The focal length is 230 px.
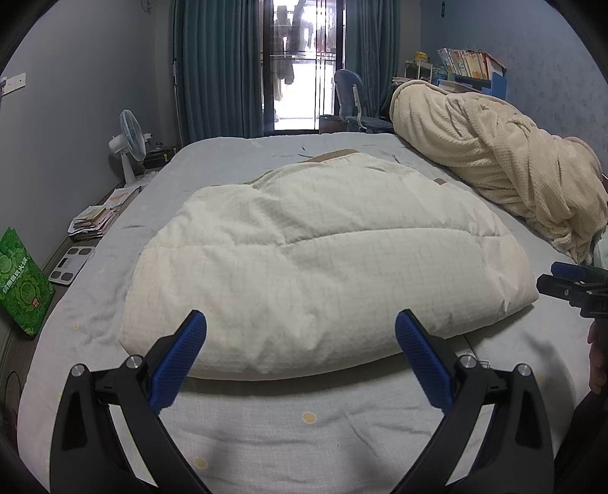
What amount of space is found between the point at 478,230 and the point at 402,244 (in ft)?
0.540

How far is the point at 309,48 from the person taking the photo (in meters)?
1.829

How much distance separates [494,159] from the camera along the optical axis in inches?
21.27

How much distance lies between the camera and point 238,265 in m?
0.199

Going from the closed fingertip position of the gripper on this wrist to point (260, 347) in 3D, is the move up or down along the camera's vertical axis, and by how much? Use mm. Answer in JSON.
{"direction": "down", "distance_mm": 41}

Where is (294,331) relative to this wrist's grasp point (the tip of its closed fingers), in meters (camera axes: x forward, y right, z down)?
(0.039, -0.006, 0.028)

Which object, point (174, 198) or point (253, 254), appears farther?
point (174, 198)

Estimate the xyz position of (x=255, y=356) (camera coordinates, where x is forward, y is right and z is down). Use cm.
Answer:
(16.5, -3.7, 8.3)

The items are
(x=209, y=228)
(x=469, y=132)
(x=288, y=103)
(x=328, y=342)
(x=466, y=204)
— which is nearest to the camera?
(x=328, y=342)

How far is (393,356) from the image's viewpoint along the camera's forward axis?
0.218 metres

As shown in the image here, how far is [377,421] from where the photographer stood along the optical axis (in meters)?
0.163

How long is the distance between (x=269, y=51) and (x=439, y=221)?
2.590 metres

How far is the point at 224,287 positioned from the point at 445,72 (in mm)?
1797

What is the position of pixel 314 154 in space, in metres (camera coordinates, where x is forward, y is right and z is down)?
(0.768, 0.043, -0.327)

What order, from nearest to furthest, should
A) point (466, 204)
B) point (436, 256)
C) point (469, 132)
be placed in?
point (436, 256) → point (466, 204) → point (469, 132)

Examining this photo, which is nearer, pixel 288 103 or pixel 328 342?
pixel 328 342

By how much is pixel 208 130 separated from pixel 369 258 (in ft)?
8.088

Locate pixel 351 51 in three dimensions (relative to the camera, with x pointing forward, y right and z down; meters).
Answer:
(1.637, 0.477, -1.922)

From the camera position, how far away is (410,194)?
249mm

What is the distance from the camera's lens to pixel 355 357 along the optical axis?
0.569 ft

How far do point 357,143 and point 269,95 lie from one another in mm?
1768

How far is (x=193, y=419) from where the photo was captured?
0.515 ft

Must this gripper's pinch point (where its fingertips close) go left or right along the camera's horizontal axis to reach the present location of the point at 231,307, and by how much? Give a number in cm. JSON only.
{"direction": "left", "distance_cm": 5.6}

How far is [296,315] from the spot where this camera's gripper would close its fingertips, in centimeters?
4.7

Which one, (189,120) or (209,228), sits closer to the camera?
(209,228)

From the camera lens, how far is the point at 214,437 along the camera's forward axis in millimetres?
146

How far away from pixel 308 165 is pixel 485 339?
34.1cm
